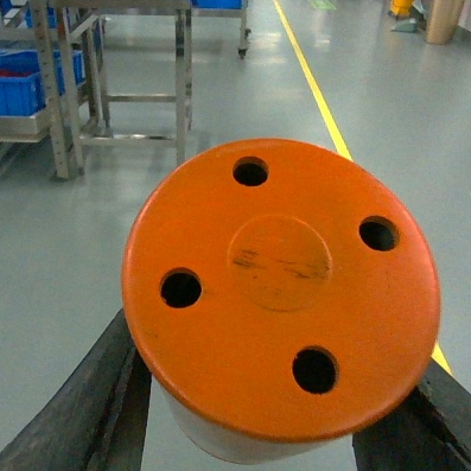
Would the orange cap at (282, 284) make it through a 0.1m-wide passage? Reply YES or NO. YES.
How far back from the lens is the orange cap at (282, 284)? About 0.065m from the camera.
